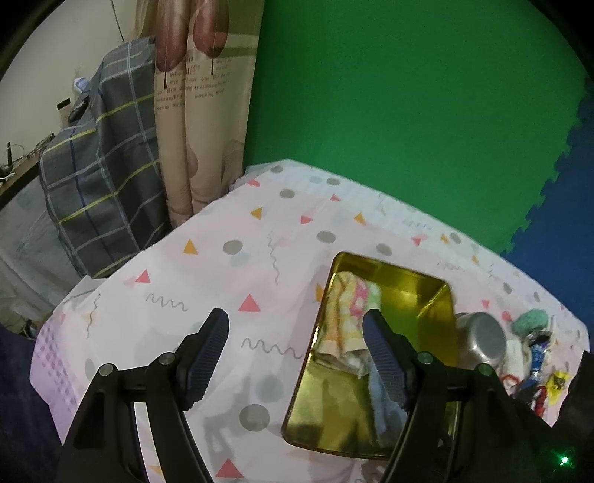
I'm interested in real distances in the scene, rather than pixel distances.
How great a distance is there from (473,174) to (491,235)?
158 millimetres

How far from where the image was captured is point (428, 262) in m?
0.36

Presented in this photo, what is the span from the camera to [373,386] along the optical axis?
191 millimetres

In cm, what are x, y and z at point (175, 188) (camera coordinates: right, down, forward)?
(-27.1, -14.4, 45.3)

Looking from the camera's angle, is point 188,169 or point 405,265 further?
point 188,169

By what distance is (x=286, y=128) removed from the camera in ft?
1.78

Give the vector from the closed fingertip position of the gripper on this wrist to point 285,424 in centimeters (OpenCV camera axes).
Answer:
(-0.8, 11.1, 2.3)

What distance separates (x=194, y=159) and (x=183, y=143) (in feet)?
0.15

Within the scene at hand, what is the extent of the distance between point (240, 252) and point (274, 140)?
39.5 cm

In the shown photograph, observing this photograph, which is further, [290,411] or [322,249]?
[322,249]

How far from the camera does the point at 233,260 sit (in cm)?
33.0

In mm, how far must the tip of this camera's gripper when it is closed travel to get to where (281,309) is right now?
157

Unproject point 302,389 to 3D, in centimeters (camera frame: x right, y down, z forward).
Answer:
(0.7, 14.7, 21.6)

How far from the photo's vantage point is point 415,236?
409 mm

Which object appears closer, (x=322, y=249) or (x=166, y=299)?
(x=166, y=299)

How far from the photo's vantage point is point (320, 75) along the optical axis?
41.1 centimetres

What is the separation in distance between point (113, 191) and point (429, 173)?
0.79m

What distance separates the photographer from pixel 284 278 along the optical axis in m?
0.32

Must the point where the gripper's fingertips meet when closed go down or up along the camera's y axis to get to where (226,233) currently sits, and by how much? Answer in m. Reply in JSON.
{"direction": "up", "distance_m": 0.066}

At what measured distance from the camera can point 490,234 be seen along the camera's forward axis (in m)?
0.39

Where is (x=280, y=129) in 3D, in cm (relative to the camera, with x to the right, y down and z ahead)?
(-4.2, -33.2, 55.3)

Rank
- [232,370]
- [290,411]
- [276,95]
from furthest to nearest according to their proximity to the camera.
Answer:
1. [276,95]
2. [232,370]
3. [290,411]

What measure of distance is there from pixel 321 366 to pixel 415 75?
20.84 inches

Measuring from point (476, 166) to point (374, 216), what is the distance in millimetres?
262

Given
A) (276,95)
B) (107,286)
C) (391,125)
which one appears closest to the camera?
(107,286)

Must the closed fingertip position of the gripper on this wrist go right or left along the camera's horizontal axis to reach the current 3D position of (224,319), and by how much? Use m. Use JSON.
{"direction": "left", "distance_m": 0.036}

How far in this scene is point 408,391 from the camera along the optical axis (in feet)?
0.20
